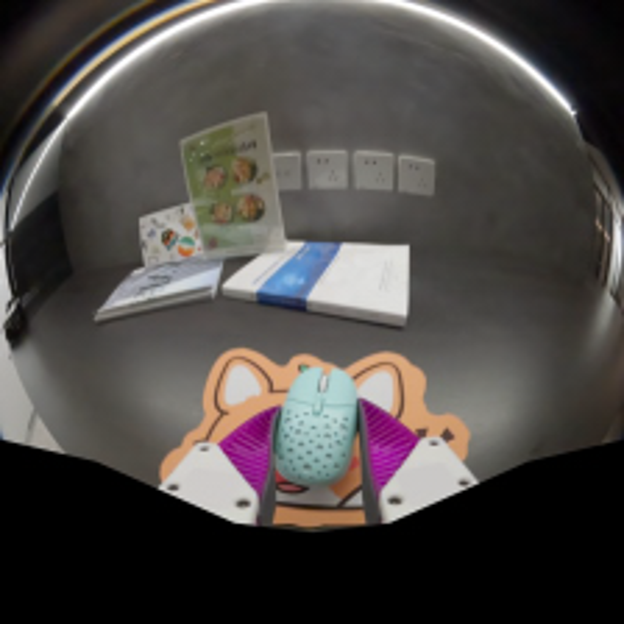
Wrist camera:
How far from the camera would you say point [291, 338] is? [metres] Number only. 0.312
Camera-wise, point [182, 335] or point [371, 215], which is closer? point [182, 335]
What's the range from the camera to point [497, 207]? [metres] Number only. 0.453
For this image, is the camera closer to point [227, 416] or not, when compared with point [318, 472]? No.
How far is point [182, 335] away from point [293, 213]? [metres] Number only. 0.375
